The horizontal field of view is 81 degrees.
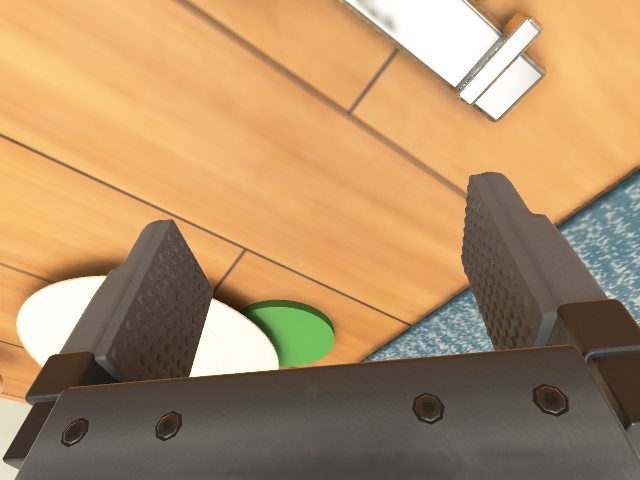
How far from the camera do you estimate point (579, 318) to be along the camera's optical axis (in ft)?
0.23

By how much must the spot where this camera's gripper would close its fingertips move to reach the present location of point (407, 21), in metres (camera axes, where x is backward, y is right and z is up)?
(-0.044, 0.040, 0.102)

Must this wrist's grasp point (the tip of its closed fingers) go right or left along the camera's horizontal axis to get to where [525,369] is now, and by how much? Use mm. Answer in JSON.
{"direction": "right", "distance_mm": 31}

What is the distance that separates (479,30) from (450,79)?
24mm

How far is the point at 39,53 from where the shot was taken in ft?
0.65

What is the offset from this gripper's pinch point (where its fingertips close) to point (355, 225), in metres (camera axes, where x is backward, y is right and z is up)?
(-0.141, 0.024, 0.011)

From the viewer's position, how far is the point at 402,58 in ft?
0.64

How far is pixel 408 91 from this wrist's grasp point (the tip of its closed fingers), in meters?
0.12

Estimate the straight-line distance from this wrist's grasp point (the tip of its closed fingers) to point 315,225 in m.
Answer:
0.14

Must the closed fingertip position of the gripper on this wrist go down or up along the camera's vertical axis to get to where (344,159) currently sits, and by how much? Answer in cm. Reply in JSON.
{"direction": "up", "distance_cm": 5.1}

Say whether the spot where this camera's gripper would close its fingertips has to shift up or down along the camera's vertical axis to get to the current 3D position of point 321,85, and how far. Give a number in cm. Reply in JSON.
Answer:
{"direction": "up", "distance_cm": 8.5}

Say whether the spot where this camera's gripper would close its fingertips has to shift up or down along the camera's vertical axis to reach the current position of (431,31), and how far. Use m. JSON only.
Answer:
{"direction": "up", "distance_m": 0.099}

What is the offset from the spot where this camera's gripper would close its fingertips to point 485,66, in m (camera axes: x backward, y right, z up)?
(-0.050, 0.079, 0.084)

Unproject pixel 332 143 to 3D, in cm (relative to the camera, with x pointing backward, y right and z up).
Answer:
(-22.9, 0.8, 5.9)

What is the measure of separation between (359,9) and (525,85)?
94 millimetres

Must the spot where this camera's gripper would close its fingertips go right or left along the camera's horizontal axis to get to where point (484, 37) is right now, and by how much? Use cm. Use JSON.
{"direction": "right", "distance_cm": 7.7}

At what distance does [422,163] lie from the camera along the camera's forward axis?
23.7 centimetres

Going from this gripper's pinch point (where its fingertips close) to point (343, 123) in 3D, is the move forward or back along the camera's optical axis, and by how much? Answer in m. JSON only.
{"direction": "forward", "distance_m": 0.089}

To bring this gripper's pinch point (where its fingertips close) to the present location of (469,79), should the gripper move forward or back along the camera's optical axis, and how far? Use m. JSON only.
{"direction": "forward", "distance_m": 0.056}

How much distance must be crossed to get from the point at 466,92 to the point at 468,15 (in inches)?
1.33
